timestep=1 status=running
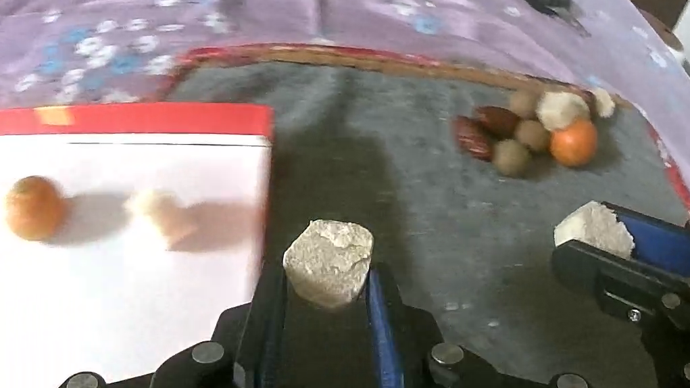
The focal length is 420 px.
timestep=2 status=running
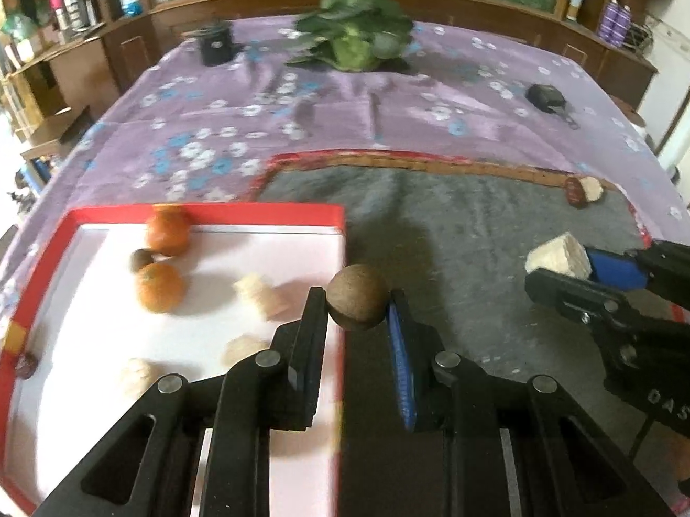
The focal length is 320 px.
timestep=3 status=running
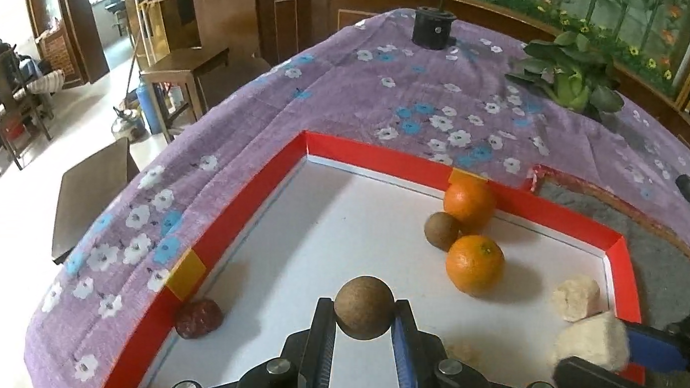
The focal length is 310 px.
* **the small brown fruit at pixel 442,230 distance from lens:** 0.174 metres
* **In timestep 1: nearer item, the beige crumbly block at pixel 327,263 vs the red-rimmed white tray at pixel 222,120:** the beige crumbly block
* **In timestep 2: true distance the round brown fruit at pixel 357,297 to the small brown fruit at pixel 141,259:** 0.168 metres
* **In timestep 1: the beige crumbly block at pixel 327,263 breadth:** 0.024 metres
